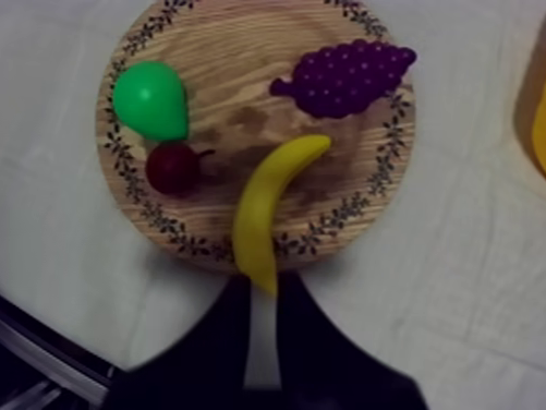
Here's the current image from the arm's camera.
depth to point (411,122) ... 37 cm
point (424,339) depth (from camera) ... 37 cm
depth of point (481,345) ... 37 cm
viewer distance to point (475,339) ... 37 cm
distance camera to point (116,232) ... 38 cm
camera depth of point (1,196) ... 39 cm
point (153,219) distance to camera ... 38 cm
